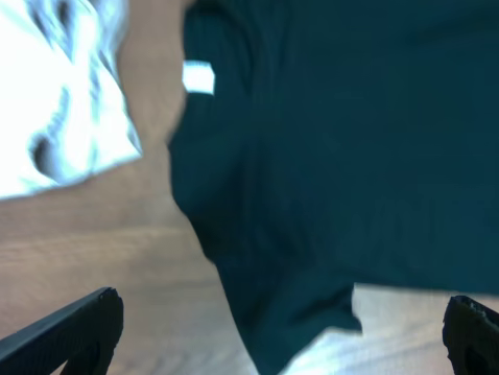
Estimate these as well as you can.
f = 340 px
the black garment at column 394, row 151 forward distance from tips along the tool axis (centimetres): 33.9
finger-to-off-white garment at column 41, row 125 gap (centimetres): 39.8
lateral correction for the black garment at column 394, row 151 (centimetres): right: 13.9
